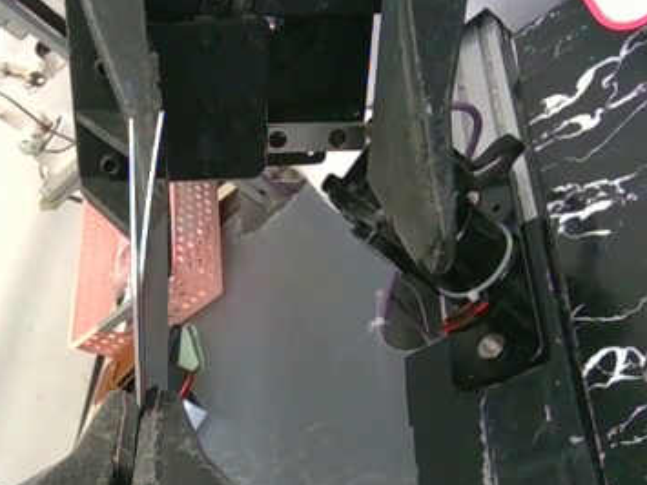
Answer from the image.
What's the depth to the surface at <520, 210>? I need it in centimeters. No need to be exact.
63 cm.

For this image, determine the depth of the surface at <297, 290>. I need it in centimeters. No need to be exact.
80 cm.

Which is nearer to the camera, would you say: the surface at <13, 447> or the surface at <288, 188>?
The surface at <288, 188>.

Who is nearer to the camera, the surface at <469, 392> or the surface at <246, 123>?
The surface at <246, 123>.

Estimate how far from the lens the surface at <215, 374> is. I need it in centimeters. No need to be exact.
82 cm.

